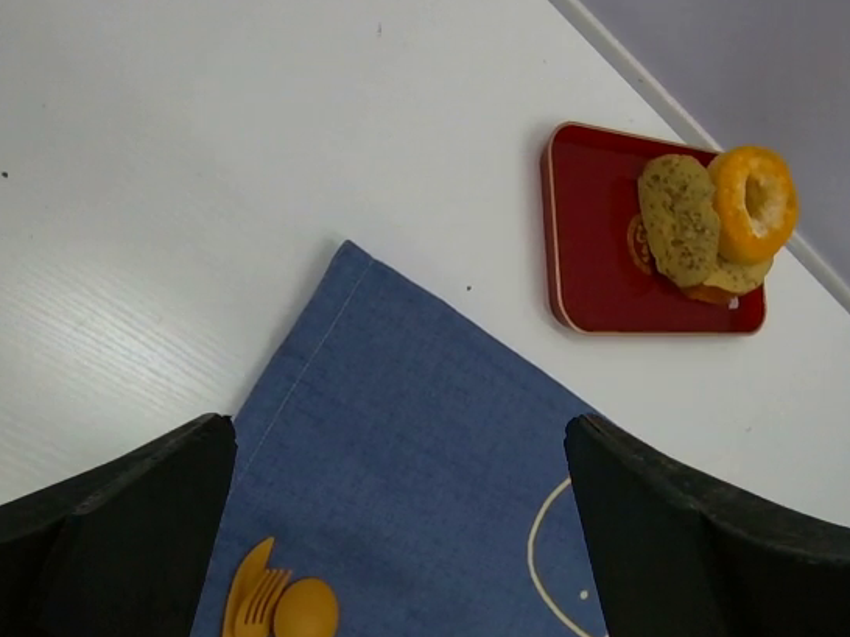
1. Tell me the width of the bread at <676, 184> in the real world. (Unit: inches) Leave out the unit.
2.2
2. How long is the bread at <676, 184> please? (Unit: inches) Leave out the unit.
4.1
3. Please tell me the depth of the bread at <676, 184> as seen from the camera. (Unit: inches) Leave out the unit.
18.9
